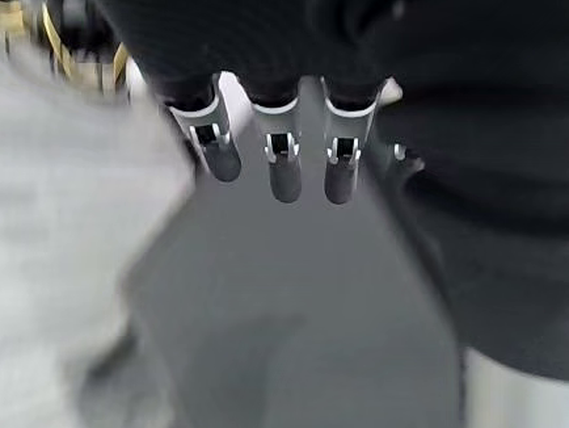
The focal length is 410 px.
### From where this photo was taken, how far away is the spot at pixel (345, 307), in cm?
31.5cm

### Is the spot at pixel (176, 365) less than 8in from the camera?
No

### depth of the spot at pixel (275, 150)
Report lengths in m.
0.160m

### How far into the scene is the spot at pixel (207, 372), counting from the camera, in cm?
41.5cm

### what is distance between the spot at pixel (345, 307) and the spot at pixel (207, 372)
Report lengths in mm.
185mm

